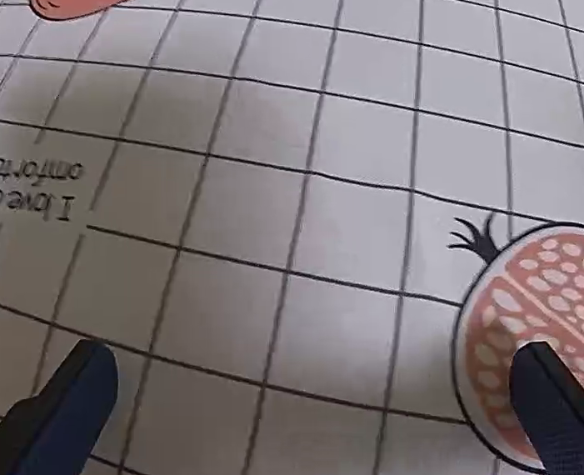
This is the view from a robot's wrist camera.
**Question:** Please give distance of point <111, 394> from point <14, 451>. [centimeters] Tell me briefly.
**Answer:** Just about 4.1 cm.

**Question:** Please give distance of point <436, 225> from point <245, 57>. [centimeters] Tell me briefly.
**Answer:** Just about 8.2 cm.

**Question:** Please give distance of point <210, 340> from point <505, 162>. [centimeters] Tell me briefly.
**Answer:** Just about 9.7 cm.

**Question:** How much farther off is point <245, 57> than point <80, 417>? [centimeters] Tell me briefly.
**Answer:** Roughly 6.6 cm farther from the camera.

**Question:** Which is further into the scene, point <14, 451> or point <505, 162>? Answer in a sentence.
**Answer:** That would be point <505, 162>.

